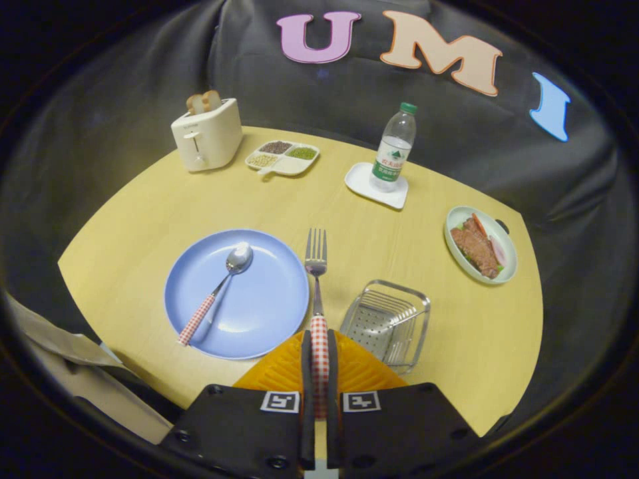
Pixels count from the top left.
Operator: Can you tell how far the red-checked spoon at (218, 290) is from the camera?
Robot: approx. 26.5 centimeters
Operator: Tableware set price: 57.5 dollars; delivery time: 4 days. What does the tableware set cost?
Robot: The tableware set costs 57.5 dollars.
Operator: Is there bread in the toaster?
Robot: Yes, bread is sticking out of the top of the toaster.
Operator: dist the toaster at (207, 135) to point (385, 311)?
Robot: approx. 51.3 centimeters
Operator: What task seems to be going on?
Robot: Moving a fork with a gripper
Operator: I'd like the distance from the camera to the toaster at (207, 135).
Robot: approx. 37.5 centimeters
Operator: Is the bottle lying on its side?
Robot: No, it's upright.
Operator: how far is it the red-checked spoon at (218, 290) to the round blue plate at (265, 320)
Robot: approx. 7.8 centimeters
